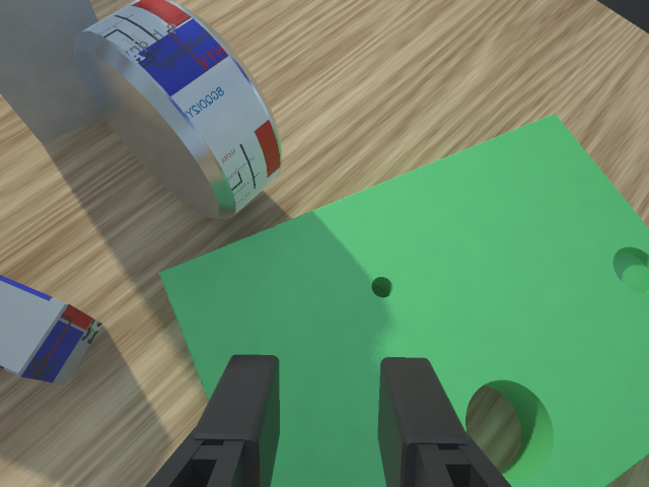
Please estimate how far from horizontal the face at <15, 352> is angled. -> approximately 0°
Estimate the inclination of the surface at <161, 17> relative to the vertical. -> approximately 85°
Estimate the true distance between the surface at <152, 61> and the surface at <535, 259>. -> approximately 7 inches
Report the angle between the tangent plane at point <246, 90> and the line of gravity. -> approximately 47°
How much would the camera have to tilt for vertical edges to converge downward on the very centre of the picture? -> approximately 24°
